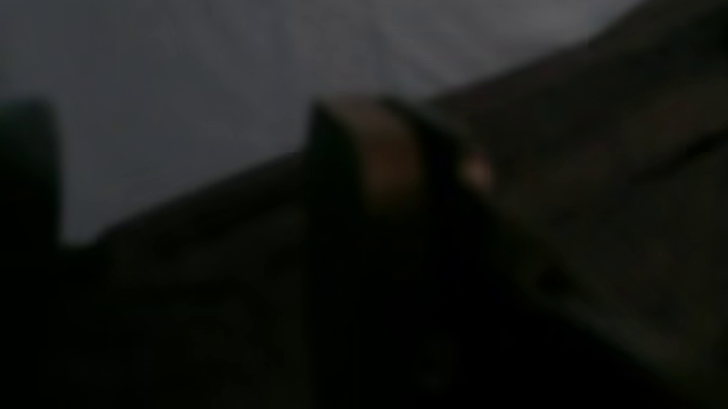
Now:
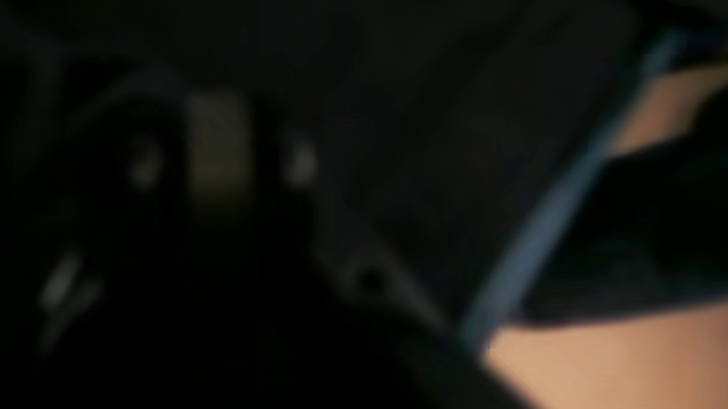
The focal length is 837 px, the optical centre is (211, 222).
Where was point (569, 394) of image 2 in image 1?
out of view
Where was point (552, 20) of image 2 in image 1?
out of view
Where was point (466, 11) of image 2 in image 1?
out of view
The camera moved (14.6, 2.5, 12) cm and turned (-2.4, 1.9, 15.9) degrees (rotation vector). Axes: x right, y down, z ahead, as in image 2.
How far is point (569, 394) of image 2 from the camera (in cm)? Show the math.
Match in image 1: out of view, so can't triangulate
Estimated depth ~ 154.0 cm
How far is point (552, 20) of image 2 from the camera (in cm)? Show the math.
Match in image 1: out of view, so can't triangulate
Estimated depth ~ 30.0 cm
